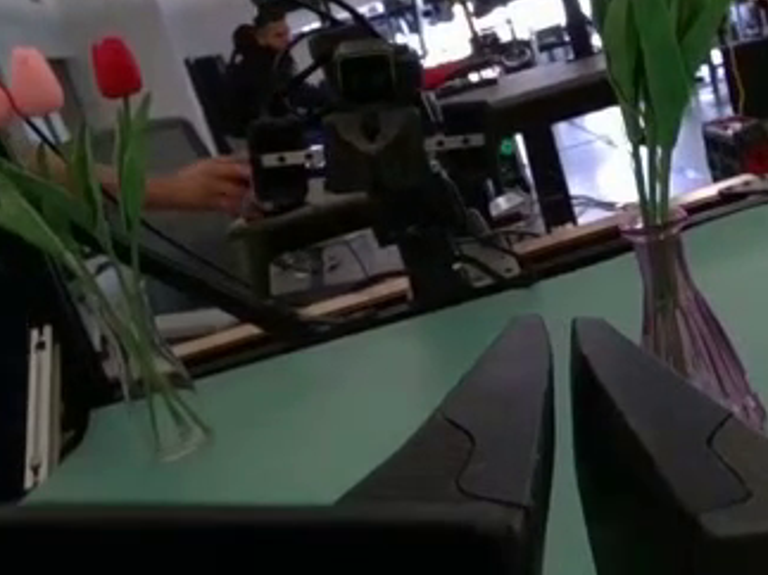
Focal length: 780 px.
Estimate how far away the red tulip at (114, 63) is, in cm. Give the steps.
Actual size ≈ 4.3 cm
Edges: (109, 39), (123, 97)
Apparent size = √((123 - 109)² + (97 - 39)²) = 60 px
Depth = focal length × actual size / apparent size = 780 × 4.3 / 60 = 55.9 cm
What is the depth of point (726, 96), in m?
4.821
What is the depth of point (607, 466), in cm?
8.7
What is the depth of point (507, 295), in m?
0.750
